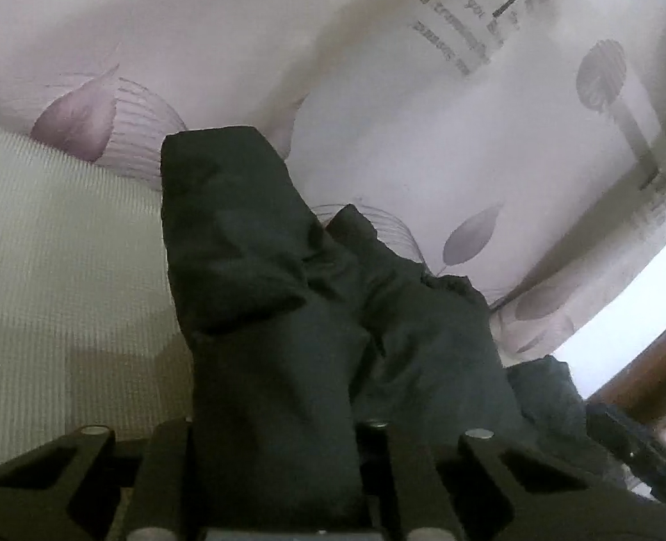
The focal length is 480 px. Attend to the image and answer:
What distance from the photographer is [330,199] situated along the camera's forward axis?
396mm

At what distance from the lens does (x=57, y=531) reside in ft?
0.17

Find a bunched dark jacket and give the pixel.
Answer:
(274,308)

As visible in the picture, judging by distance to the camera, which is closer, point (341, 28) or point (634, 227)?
point (341, 28)

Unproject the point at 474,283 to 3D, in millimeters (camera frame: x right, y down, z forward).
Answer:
(169, 15, 560)

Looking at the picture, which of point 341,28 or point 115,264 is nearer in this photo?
point 115,264

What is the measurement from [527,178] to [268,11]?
316mm

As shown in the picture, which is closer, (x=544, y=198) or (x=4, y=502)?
(x=4, y=502)

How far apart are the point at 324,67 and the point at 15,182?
8.59 inches

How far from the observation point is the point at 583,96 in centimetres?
41.6

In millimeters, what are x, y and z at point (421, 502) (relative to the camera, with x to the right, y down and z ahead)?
(15, 37, 71)

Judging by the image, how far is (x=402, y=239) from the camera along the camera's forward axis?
47.4cm

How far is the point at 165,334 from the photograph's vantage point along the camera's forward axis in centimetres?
24.7

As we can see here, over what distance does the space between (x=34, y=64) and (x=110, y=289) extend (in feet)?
0.57

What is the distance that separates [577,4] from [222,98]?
0.32m

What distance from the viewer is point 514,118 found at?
1.350 ft

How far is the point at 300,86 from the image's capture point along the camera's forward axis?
320 mm

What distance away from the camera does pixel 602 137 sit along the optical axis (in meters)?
0.46
